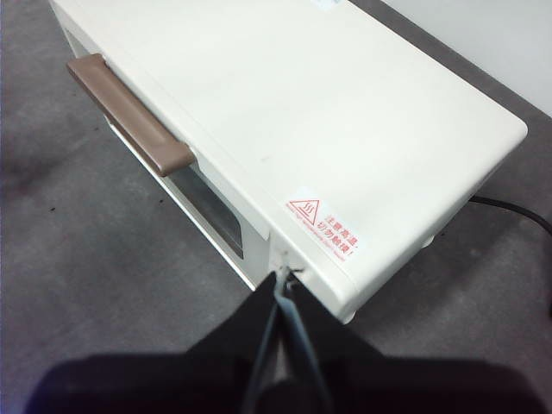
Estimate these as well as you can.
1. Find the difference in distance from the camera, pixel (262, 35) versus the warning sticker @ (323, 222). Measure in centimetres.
around 7.6 centimetres
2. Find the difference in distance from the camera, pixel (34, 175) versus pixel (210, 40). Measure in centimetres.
around 16.5 centimetres
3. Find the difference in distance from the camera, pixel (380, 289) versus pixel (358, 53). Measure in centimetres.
around 12.0 centimetres
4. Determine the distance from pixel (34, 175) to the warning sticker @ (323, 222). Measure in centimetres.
around 40.1 centimetres
